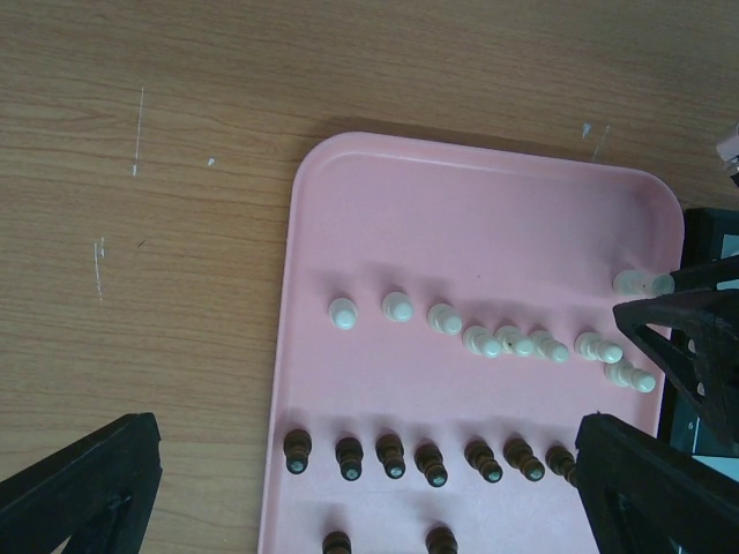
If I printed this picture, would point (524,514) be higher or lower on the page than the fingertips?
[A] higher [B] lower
B
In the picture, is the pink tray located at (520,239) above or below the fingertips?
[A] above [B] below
A
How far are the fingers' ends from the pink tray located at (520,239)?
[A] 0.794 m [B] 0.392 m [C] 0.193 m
C
